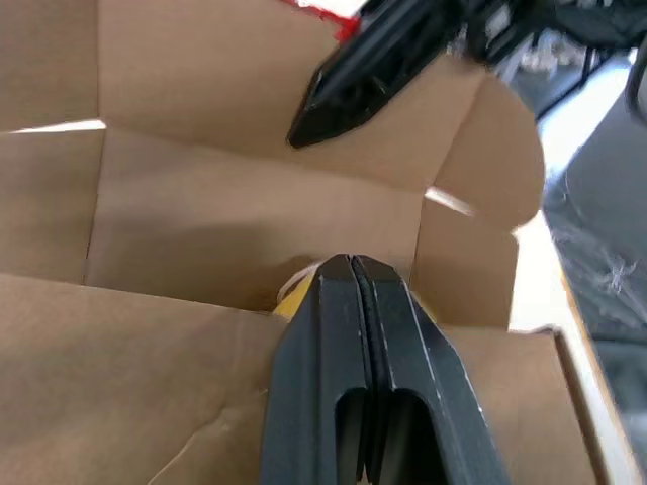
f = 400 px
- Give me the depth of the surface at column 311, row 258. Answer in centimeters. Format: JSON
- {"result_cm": 20}
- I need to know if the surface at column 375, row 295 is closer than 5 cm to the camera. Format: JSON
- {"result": false}
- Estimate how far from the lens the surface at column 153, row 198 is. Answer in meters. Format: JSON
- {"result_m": 0.18}
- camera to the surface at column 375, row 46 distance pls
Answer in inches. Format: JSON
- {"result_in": 6}
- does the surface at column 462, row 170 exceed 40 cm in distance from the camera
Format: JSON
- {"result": false}
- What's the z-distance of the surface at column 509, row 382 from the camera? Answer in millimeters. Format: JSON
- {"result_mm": 94}
